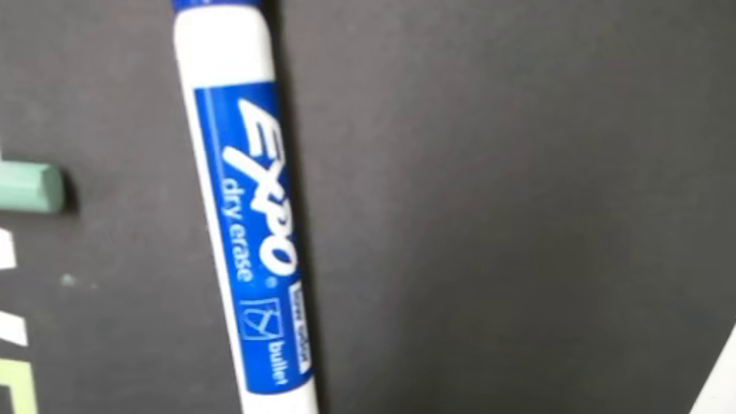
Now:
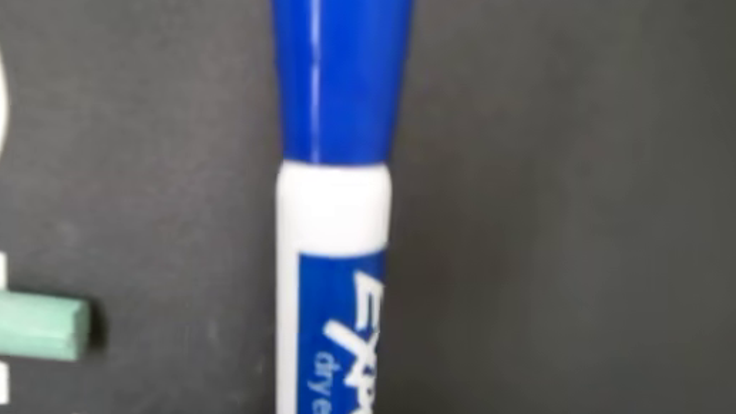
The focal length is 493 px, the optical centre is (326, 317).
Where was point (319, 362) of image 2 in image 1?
[226, 188]
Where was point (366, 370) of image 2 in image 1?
[271, 198]
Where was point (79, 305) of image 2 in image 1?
[47, 166]
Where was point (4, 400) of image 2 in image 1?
[13, 264]
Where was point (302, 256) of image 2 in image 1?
[196, 91]
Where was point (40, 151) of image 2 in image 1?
[8, 46]
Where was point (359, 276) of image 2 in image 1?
[244, 105]
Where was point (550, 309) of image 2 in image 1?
[459, 151]
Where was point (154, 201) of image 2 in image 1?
[96, 77]
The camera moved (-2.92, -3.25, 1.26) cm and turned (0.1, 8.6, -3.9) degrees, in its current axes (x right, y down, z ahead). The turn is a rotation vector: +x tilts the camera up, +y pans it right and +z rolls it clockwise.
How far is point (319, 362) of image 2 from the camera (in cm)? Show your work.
Match in image 1: (226, 188)
Lens distortion: small
Without the rotation = (226, 188) rotated by (-0.1, -8.6, 3.9) degrees = (156, 174)
Shift in y = 174 - 362 = -188 px
Pixels from centre = 174 - 317 = -143 px
Depth = (focal length * move down - pixels from centre * move ahead) / shift = (493 * (-3.25) - (-143) * 1.26) / (-188) = (-1602.25 - (-180.18)) / (-188) = -1422.07 / (-188) = 7.6 cm
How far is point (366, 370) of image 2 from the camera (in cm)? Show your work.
Match in image 1: (271, 198)
Lens distortion: small
Without the rotation = (271, 198) rotated by (-0.1, -8.6, 3.9) degrees = (203, 190)
Shift in y = 190 - 370 = -180 px
Pixels from centre = 190 - 317 = -127 px
Depth = (focal length * move down - pixels from centre * move ahead) / shift = (493 * (-3.25) - (-127) * 1.26) / (-180) = (-1602.25 - (-160.02)) / (-180) = -1442.23 / (-180) = 8.0 cm
